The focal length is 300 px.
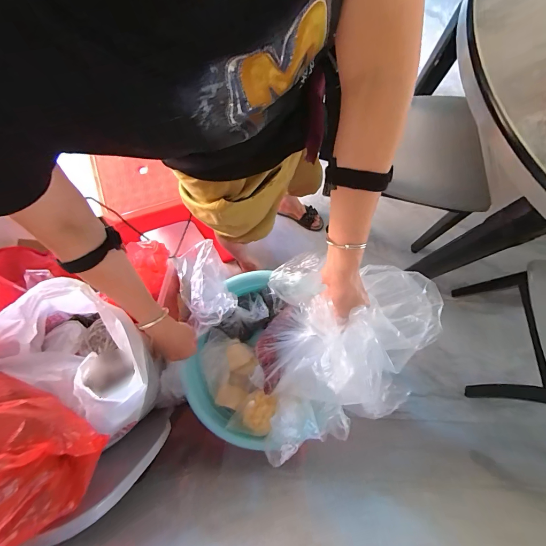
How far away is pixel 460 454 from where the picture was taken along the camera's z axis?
1.274 m

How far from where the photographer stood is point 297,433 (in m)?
0.523

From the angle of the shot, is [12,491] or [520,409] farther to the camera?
[520,409]

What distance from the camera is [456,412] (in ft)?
4.494

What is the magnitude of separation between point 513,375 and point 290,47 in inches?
62.74

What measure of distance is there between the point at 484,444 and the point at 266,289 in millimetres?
1252

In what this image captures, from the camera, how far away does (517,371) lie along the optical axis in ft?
4.233

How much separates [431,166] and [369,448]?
120.1 centimetres

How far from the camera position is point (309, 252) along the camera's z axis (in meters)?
0.659

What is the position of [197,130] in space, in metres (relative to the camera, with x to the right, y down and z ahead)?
(-0.064, -0.121, 0.256)

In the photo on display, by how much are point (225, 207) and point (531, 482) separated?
1.515 metres

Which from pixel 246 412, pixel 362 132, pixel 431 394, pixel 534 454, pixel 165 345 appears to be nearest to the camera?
pixel 362 132

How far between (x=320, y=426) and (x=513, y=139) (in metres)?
0.721

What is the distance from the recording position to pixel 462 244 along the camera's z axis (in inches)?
34.87

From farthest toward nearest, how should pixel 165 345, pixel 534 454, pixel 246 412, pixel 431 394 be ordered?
pixel 431 394, pixel 534 454, pixel 246 412, pixel 165 345

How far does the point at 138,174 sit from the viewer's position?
881 millimetres

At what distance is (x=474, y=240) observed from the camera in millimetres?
857

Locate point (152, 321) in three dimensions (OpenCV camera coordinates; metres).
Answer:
(-0.192, 0.077, 0.479)

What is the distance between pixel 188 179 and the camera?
0.477 meters

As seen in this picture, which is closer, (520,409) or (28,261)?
(28,261)

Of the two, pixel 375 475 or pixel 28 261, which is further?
pixel 375 475

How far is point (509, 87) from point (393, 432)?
1.344 m

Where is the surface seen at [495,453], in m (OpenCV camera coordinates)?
(0.909, 0.735, 1.233)
